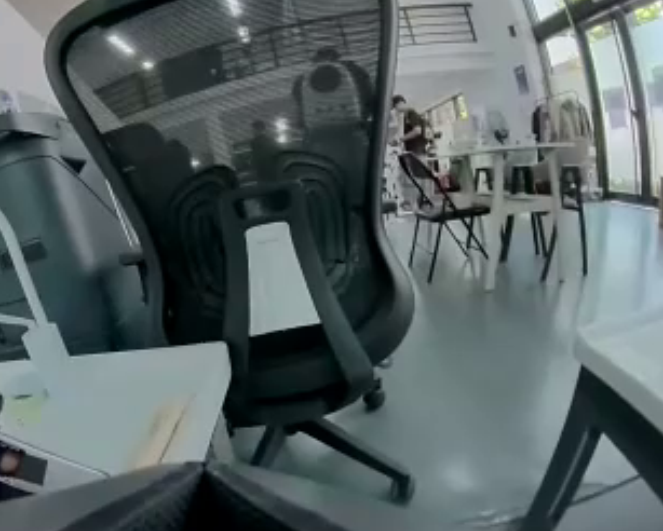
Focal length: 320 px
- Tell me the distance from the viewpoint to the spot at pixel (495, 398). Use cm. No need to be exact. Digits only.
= 117
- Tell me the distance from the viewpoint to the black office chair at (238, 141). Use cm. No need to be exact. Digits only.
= 46
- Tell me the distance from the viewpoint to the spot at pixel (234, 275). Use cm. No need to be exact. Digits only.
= 45
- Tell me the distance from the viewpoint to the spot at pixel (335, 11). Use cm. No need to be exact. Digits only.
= 42
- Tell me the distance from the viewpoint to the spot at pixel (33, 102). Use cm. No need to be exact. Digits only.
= 161
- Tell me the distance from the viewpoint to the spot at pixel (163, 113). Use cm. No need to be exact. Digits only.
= 41
